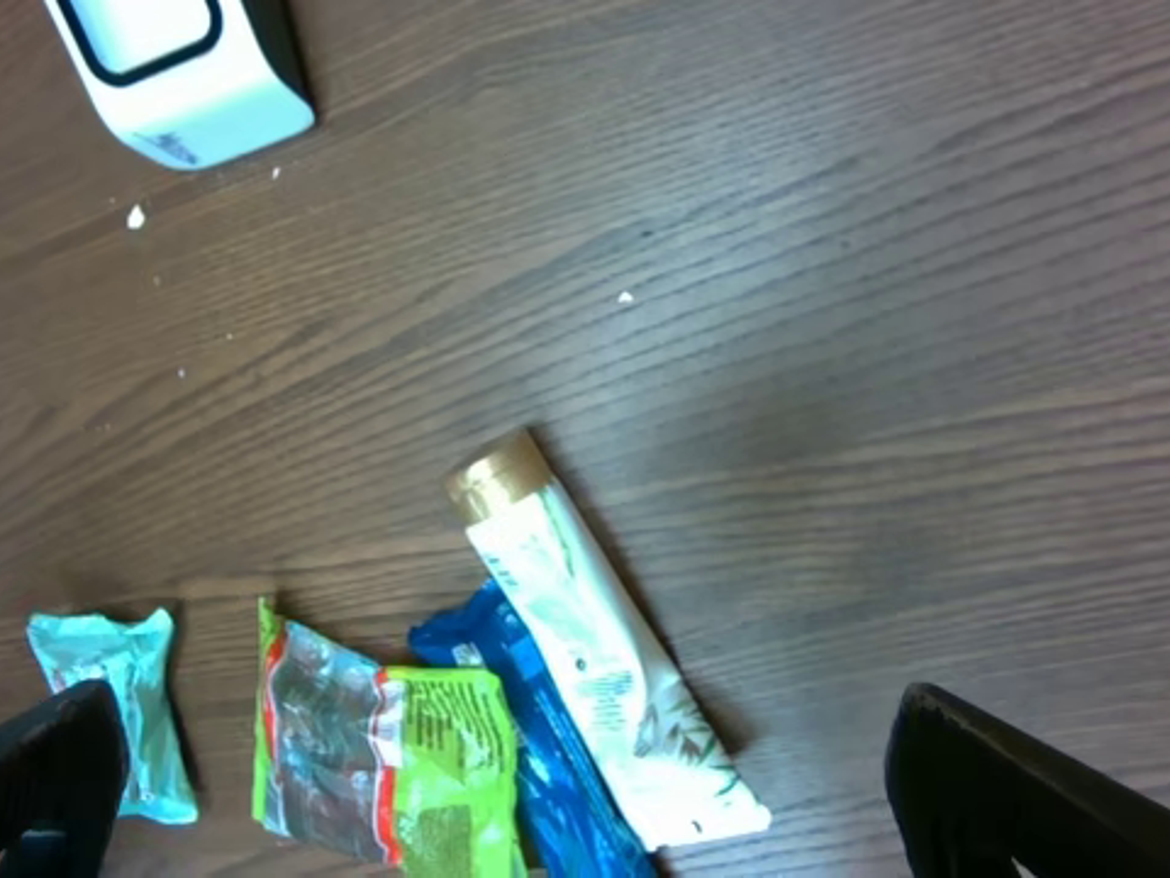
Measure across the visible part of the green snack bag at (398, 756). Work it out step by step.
Real size ≈ 13.7 cm
Endpoints: (255, 712), (512, 791)
Apparent size = sqrt((512 - 255)^2 + (791 - 712)^2) = 269 px
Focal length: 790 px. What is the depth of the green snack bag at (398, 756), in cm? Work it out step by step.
Distance = focal length * real size / apparent size = 790 * 13.7 / 269 = 40.2 cm
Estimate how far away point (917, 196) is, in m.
0.33
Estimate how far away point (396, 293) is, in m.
0.40
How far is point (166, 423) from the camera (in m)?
0.45
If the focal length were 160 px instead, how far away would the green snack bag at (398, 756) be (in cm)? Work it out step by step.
Distance = focal length * real size / apparent size = 160 * 13.7 / 269 = 8.1 cm
